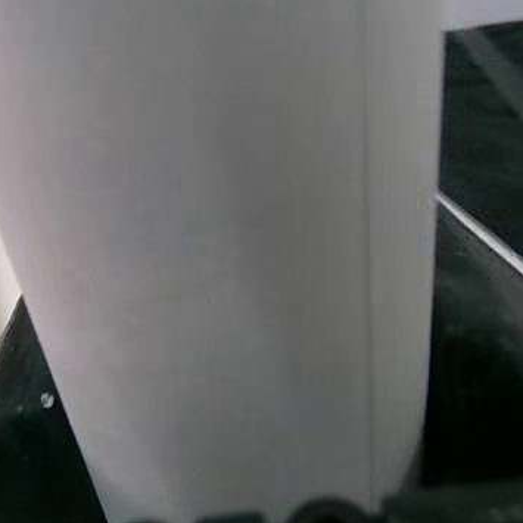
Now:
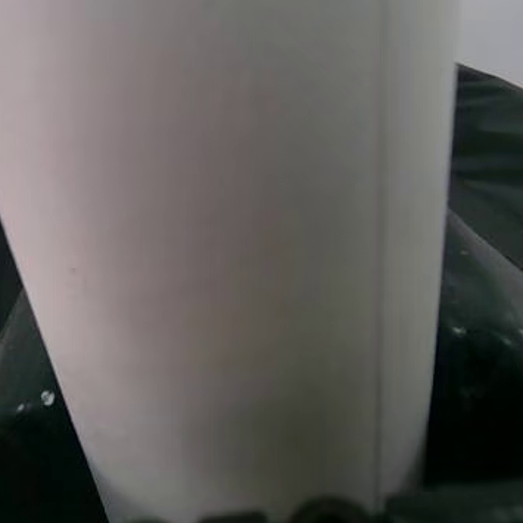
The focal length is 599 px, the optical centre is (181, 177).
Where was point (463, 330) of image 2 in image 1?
on the gripper
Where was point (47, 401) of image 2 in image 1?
on the gripper
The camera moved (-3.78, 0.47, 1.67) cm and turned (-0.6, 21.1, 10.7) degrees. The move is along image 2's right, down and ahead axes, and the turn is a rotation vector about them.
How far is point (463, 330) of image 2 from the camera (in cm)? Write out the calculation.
Same point in image 1: it moves with the camera, so can't triangulate
Estimated depth ≈ 6.4 cm
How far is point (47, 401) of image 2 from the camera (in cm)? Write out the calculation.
Same point in image 1: it moves with the camera, so can't triangulate
Estimated depth ≈ 5.9 cm
